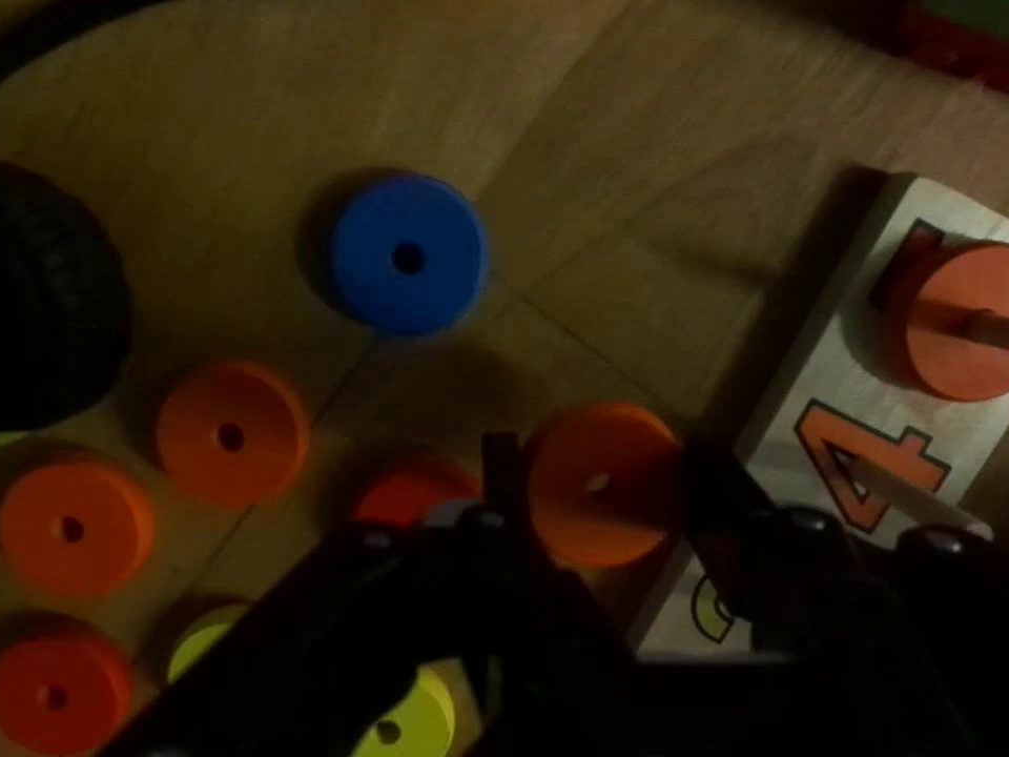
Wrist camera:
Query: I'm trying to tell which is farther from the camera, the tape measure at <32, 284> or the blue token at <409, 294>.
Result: the blue token
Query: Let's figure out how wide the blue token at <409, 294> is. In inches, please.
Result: 1.5 inches
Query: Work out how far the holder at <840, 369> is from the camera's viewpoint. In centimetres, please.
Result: 19.2 centimetres
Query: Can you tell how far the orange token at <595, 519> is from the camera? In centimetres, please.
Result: 16.3 centimetres
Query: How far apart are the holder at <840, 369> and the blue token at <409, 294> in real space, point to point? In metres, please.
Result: 0.108 metres
